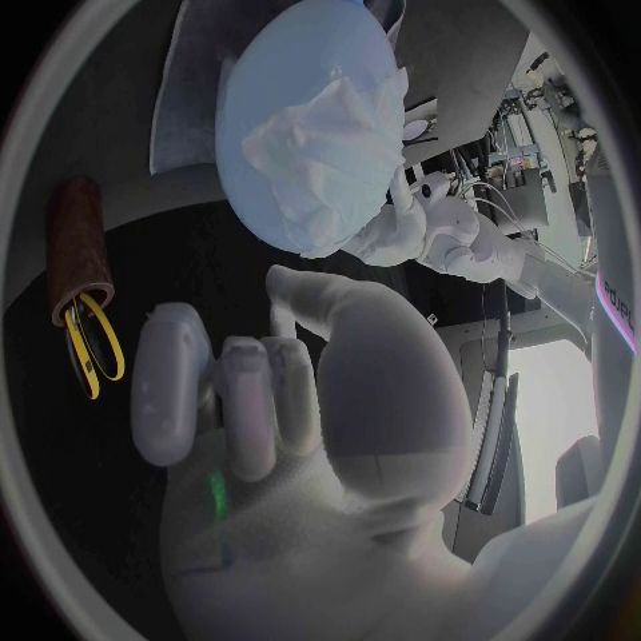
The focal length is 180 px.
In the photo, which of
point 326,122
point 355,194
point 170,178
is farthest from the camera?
point 170,178

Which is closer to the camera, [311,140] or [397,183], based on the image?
[311,140]

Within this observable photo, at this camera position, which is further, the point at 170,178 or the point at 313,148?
the point at 170,178

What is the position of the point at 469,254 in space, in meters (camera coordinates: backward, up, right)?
(-0.218, 0.083, 0.245)

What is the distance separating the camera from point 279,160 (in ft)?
0.31

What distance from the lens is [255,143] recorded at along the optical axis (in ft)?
0.28

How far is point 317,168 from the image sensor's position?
0.10 metres

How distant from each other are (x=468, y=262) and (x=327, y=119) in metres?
0.28

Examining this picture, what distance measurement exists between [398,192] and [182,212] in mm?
360

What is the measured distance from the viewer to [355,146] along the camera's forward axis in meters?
0.09

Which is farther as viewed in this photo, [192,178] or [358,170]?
[192,178]

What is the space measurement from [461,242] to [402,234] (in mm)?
102

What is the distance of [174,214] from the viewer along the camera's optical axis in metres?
0.25

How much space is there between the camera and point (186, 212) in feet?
0.88

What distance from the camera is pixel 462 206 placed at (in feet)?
0.69

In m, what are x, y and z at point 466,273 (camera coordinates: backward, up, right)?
(-0.248, 0.066, 0.267)

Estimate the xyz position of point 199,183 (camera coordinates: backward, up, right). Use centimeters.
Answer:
(-23.1, 18.3, -19.5)

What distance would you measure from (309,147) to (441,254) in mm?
272

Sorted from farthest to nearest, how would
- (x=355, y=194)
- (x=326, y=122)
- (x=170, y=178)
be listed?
(x=170, y=178) → (x=355, y=194) → (x=326, y=122)

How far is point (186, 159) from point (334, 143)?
0.21 m

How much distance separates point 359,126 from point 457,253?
0.25 m

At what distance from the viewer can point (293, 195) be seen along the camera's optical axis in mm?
112

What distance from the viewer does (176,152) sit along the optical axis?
0.473 ft
